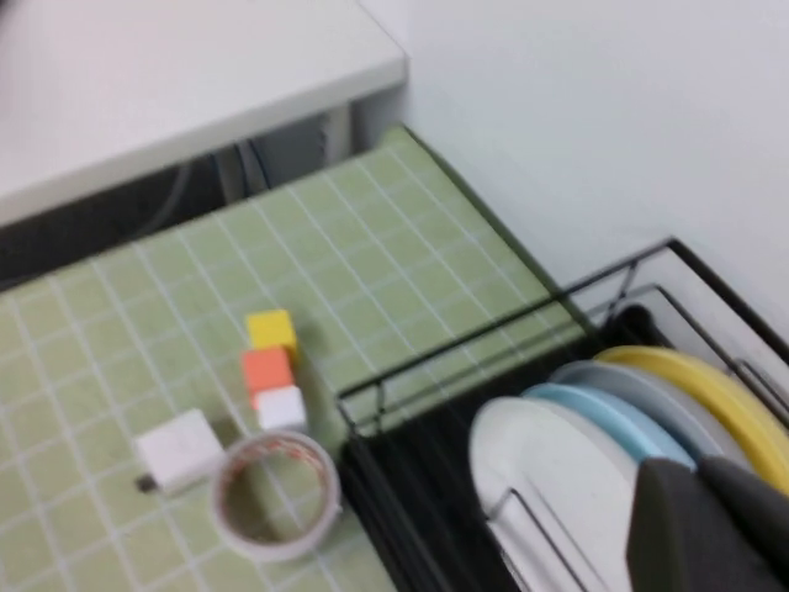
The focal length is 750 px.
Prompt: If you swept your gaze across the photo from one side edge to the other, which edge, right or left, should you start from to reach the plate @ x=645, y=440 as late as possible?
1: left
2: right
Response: 1

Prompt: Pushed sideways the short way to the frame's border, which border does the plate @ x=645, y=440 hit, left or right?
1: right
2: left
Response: 1

